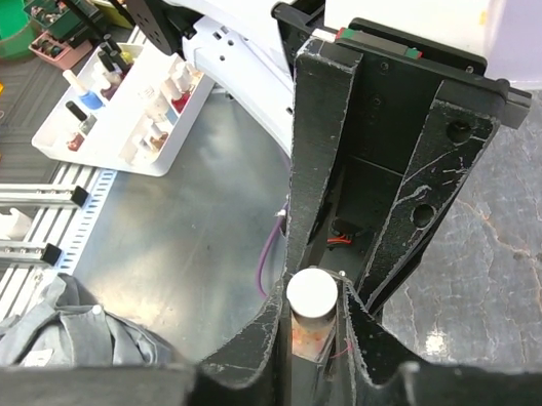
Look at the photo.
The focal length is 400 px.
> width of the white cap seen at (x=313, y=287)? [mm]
16 millimetres
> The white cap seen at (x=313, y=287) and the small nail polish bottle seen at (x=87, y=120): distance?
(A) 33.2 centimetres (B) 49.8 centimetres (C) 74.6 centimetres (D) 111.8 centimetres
(C) 74.6 centimetres
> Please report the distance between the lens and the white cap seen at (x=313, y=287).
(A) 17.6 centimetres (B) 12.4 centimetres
(B) 12.4 centimetres
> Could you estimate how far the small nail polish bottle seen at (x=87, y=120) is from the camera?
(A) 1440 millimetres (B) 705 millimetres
(B) 705 millimetres
